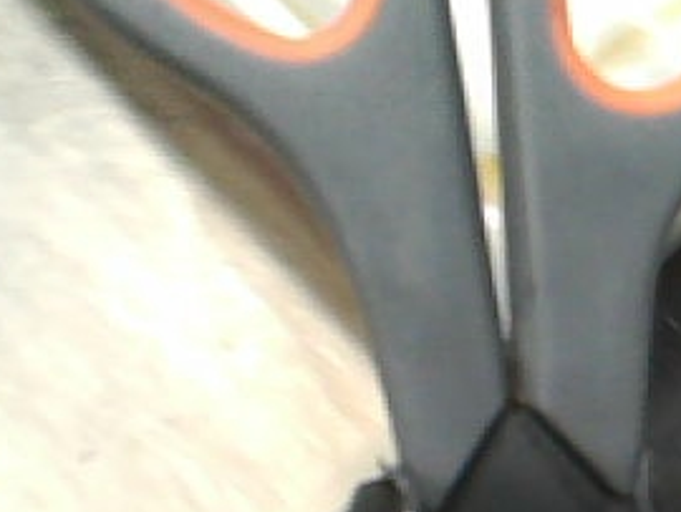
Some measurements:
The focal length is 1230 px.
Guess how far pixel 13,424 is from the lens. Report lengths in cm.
Approximately 30.6cm.
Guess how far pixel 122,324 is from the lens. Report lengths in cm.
Approximately 32.1cm.
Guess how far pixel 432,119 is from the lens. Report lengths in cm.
Approximately 11.9cm.
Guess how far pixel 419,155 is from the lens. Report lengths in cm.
Approximately 11.9cm.
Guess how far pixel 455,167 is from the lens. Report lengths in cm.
Approximately 11.9cm.
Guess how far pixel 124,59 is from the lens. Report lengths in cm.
Approximately 35.5cm.
